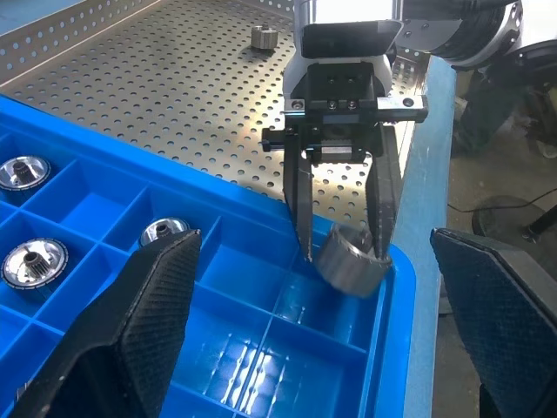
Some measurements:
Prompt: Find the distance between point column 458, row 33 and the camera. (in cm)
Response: I'd say 25 cm.

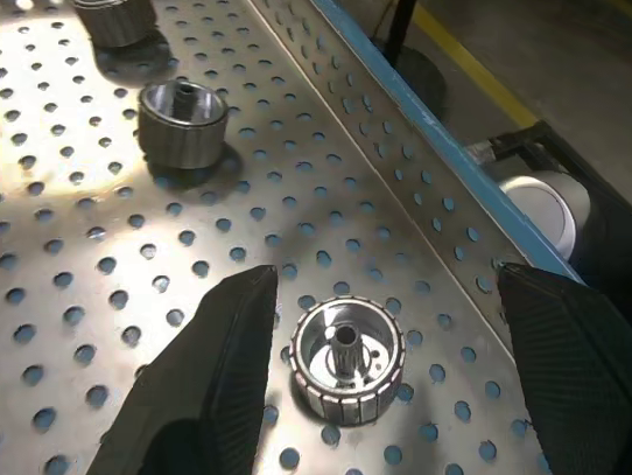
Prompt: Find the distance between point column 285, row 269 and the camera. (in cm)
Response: I'd say 17 cm.

